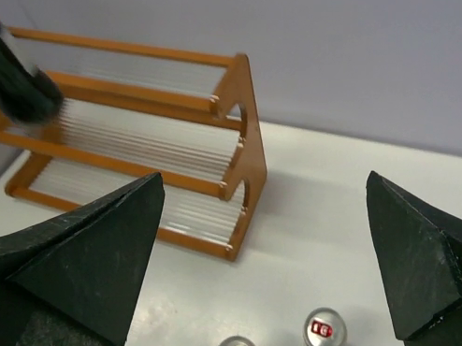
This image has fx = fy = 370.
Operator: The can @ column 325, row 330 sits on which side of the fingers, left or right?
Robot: For the can @ column 325, row 330, it's right.
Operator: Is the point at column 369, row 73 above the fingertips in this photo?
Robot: Yes.
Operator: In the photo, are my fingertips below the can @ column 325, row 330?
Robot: No.
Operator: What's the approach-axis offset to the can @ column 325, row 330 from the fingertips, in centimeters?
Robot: That'd be 1.9cm.
